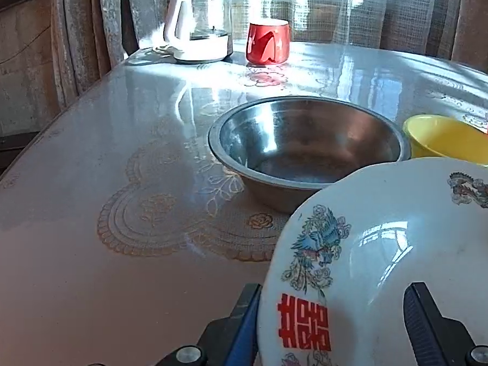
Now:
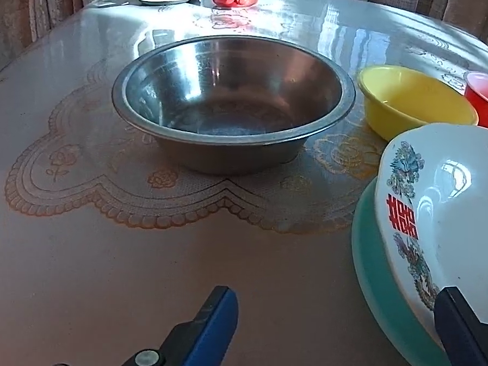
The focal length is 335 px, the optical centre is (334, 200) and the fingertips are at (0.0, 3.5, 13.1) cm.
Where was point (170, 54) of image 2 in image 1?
[250, 111]
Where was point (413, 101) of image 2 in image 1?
[449, 143]
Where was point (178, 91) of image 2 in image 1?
[258, 145]
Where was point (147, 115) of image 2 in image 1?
[242, 165]
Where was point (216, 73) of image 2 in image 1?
[289, 129]
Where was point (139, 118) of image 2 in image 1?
[241, 167]
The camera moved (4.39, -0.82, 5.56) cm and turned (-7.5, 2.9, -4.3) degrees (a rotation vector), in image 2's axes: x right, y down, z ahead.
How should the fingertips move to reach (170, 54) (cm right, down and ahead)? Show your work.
Same point in image 1: (250, 111)
Lens distortion: too large to triangulate
Depth by eye ≈ 23.8 cm
Right of the camera ≈ -13.9 cm
Down from the camera ≈ -12.4 cm
Offset = (right, down, depth) − fingertips = (-13.9, -12.4, 23.8) − (0.0, 3.5, 13.1) = (-13.9, -15.9, 10.7) cm
Between the fingers? no
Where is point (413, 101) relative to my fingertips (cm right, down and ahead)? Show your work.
Same point in image 1: (449, 143)
Lens distortion: too large to triangulate
Depth by eye ≈ 33.2 cm
Right of the camera ≈ 8.2 cm
Down from the camera ≈ -10.4 cm
Offset = (right, down, depth) − fingertips = (8.2, -10.4, 33.2) − (0.0, 3.5, 13.1) = (8.2, -13.9, 20.1) cm
Between the fingers? no
